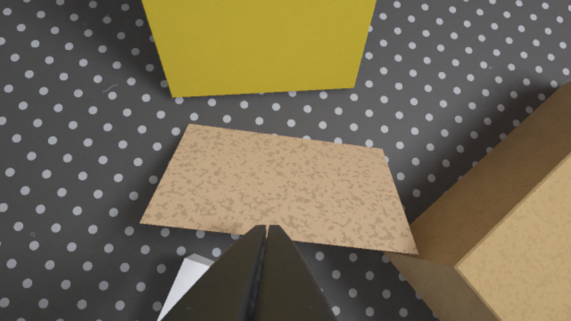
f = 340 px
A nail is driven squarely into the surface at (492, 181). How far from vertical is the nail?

~90 deg

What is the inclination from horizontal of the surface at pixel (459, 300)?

~90 deg

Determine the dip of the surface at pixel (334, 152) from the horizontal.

~42 deg

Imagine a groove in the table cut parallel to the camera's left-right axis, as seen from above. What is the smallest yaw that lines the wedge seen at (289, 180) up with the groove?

~6 deg

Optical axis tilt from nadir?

~11 deg

